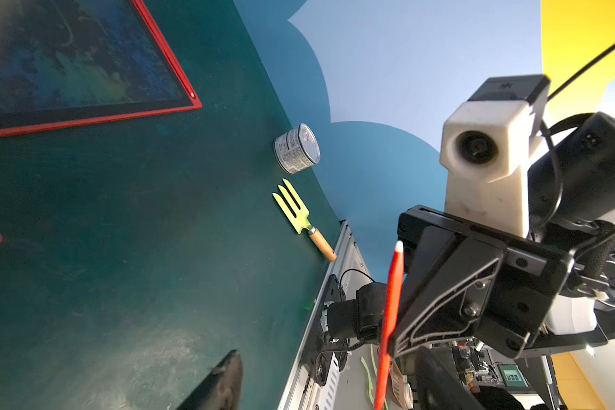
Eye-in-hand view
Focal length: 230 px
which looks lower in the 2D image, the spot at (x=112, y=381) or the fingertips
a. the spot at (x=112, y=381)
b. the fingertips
a. the spot at (x=112, y=381)
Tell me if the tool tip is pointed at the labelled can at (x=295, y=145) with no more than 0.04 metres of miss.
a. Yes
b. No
b. No
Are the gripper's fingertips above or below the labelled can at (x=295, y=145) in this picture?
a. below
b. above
a. below
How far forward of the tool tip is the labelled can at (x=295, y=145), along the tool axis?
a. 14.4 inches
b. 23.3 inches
a. 14.4 inches
